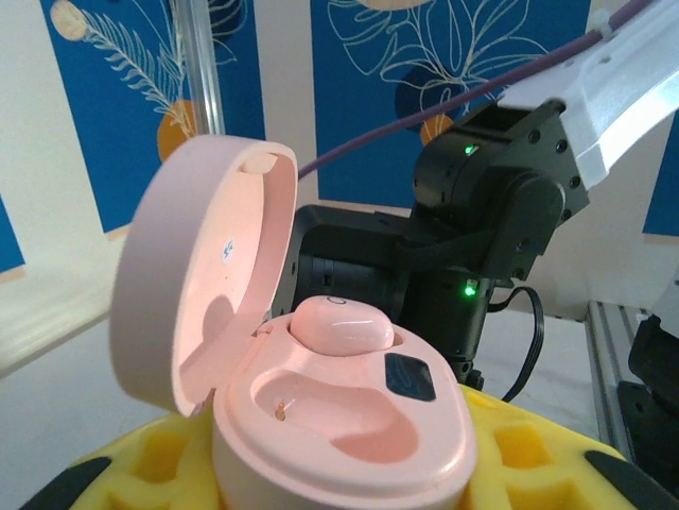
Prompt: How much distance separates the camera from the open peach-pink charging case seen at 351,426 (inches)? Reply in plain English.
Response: 3.0 in.

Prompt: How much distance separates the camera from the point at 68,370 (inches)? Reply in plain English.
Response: 22.0 in.

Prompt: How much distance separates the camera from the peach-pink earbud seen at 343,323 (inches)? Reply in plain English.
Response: 3.8 in.

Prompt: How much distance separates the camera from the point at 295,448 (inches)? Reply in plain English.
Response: 2.5 in.

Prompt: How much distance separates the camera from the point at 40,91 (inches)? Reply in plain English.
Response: 22.3 in.

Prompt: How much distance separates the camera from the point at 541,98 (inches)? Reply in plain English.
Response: 8.5 in.

